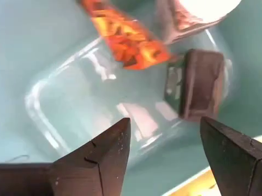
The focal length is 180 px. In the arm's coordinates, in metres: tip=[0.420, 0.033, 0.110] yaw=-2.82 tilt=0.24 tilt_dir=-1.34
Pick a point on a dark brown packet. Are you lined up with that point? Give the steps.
Dark brown packet: at (197, 81)
Where the gripper would land: (159, 100)
Error right in the picture ≈ 0.026 m
Error up in the picture ≈ 0.026 m
Picture right, in the arm's axes = (cos(yaw), sin(yaw)) = (cos(-2.82), sin(-2.82)) = (-0.949, -0.316)
Picture up, in the arm's axes = (-sin(yaw), cos(yaw)) = (0.316, -0.949)
Move = error right × picture right + error up × picture up = 0.026 × (-0.949, -0.316) + 0.026 × (0.316, -0.949) = (-0.016, -0.033) m
Target = tip + move = (0.420, 0.033) + (-0.016, -0.033) = (0.404, 0.000) m
Length of the move = √((-0.016)² + (-0.033)²) = 0.037 m
Lined up (within 0.02 m)? 0.037 ≥ 0.02, so no
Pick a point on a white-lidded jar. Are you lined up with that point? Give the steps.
White-lidded jar: at (197, 13)
Where the gripper would land: (159, 100)
Error right in the picture ≈ 0.017 m
Error up in the picture ≈ 0.069 m
Picture right, in the arm's axes = (cos(yaw), sin(yaw)) = (cos(-2.82), sin(-2.82)) = (-0.949, -0.316)
Picture up, in the arm's axes = (-sin(yaw), cos(yaw)) = (0.316, -0.949)
Move = error right × picture right + error up × picture up = 0.017 × (-0.949, -0.316) + 0.069 × (0.316, -0.949) = (0.006, -0.071) m
Target = tip + move = (0.420, 0.033) + (0.006, -0.071) = (0.426, -0.038) m
Length of the move = √(0.006² + (-0.071)²) = 0.071 m
Lined up (within 0.02 m)? 0.071 ≥ 0.02, so no
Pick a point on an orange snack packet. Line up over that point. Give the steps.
Orange snack packet: at (126, 35)
Where the gripper would land: (159, 100)
Error right in the picture ≈ -0.029 m
Error up in the picture ≈ 0.061 m
Picture right, in the arm's axes = (cos(yaw), sin(yaw)) = (cos(-2.82), sin(-2.82)) = (-0.949, -0.316)
Picture up, in the arm's axes = (-sin(yaw), cos(yaw)) = (0.316, -0.949)
Move = error right × picture right + error up × picture up = -0.029 × (-0.949, -0.316) + 0.061 × (0.316, -0.949) = (0.047, -0.049) m
Target = tip + move = (0.420, 0.033) + (0.047, -0.049) = (0.467, -0.016) m
Length of the move = √(0.047² + (-0.049)²) = 0.068 m
Lined up to begin with (within 0.02 m)? 0.068 ≥ 0.02, so no
